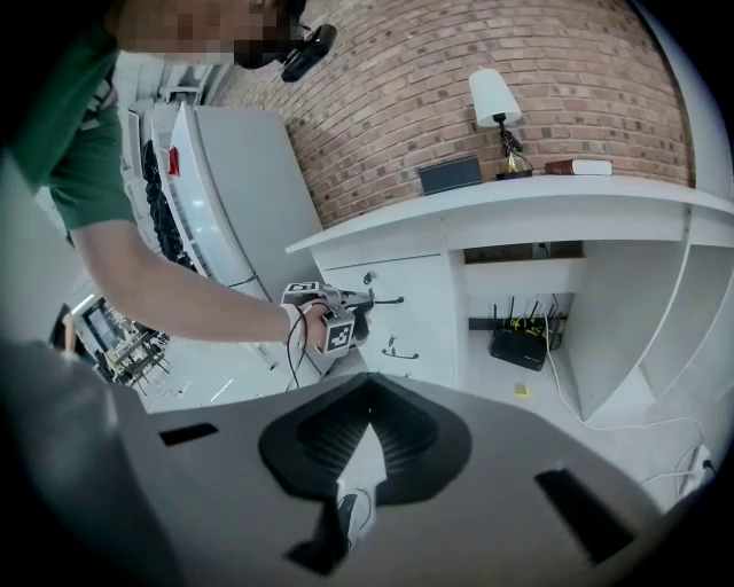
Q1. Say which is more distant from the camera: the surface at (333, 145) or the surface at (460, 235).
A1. The surface at (333, 145)

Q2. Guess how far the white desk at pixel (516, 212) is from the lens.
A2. 18.7 cm

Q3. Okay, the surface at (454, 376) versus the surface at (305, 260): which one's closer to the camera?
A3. The surface at (454, 376)

